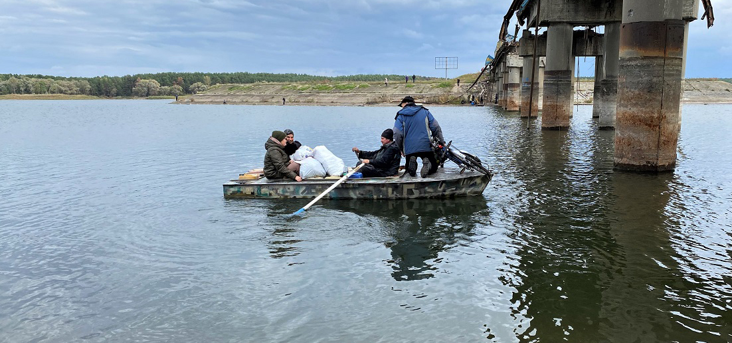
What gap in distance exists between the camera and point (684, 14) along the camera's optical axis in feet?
66.6

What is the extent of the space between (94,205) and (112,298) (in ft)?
21.7

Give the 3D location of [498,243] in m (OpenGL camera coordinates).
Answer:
(2.22, -1.21, -9.35)

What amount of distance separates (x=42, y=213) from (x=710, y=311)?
12478mm

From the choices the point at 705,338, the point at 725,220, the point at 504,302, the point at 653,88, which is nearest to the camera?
the point at 705,338

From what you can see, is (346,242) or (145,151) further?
(145,151)

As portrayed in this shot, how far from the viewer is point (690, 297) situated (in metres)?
6.84

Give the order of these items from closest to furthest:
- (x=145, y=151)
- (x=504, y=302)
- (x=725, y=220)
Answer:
(x=504, y=302), (x=725, y=220), (x=145, y=151)

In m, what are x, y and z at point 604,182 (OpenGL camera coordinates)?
(6.30, -0.29, -14.74)

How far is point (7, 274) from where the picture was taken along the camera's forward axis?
325 inches

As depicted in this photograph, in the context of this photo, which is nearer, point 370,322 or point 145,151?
point 370,322

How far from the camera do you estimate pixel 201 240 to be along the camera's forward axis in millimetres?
9906

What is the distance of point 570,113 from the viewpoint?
1836 inches

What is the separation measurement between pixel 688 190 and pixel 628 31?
14.6ft

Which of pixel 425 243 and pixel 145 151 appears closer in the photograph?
pixel 425 243

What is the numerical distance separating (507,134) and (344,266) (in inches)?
947

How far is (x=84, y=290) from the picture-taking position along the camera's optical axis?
760cm

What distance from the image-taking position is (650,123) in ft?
48.5

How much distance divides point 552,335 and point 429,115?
7.60 m

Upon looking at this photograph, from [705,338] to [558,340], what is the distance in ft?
4.96

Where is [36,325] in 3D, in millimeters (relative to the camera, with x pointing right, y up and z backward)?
(-3861, -1804, -6539)

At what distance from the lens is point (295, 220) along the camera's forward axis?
11188mm

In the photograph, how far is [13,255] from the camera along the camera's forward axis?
9.16m
